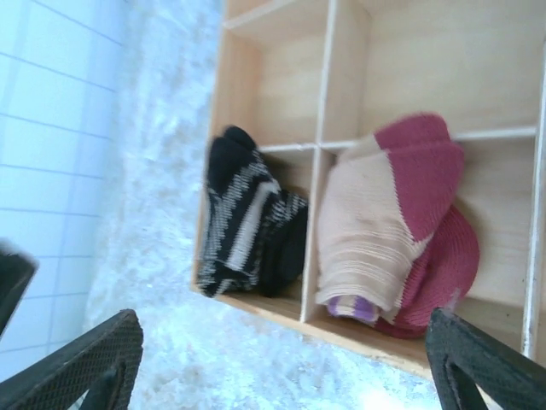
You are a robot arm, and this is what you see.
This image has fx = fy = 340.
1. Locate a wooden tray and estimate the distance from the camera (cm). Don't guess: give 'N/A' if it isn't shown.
[328, 68], 20.7 cm
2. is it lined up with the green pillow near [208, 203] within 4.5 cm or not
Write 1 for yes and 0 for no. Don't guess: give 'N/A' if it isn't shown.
N/A
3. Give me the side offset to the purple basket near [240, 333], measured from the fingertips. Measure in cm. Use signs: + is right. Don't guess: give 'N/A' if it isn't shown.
N/A
